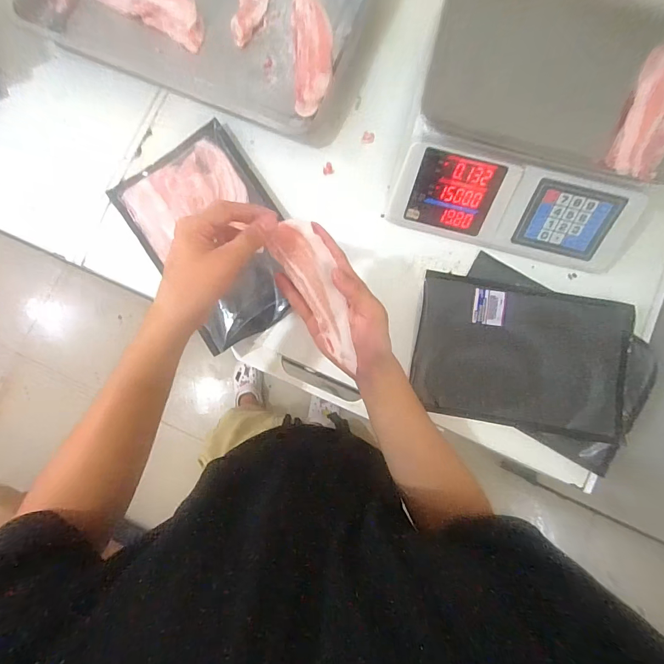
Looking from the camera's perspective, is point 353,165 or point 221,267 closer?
point 221,267

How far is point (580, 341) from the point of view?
22.27 inches

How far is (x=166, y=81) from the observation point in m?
0.585

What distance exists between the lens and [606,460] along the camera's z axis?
1.761ft

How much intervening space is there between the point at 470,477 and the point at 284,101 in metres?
0.595

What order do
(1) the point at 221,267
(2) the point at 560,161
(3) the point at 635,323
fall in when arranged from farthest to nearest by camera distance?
(3) the point at 635,323 → (2) the point at 560,161 → (1) the point at 221,267

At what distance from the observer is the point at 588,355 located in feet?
1.840

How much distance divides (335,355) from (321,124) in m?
0.371

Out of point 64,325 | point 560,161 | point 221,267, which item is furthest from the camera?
point 64,325

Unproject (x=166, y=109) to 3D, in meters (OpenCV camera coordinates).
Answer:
(-0.255, -0.341, 0.578)

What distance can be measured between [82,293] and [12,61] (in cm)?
131.4

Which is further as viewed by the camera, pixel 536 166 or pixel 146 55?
pixel 146 55

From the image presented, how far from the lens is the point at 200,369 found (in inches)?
61.84

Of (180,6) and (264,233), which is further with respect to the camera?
(180,6)

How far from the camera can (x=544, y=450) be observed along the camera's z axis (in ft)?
1.795

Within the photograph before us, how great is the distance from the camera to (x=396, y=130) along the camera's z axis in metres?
0.580

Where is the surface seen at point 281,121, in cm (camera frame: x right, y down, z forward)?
(-7.8, -31.9, 57.6)

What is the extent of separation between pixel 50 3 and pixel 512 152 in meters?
0.713

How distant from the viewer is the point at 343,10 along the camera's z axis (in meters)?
0.601

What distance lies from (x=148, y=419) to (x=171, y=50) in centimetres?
56.5

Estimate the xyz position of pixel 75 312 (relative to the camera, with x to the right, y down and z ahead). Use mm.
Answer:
(-1156, -88, 1684)

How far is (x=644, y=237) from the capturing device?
0.573m

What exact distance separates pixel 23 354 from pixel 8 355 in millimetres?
63
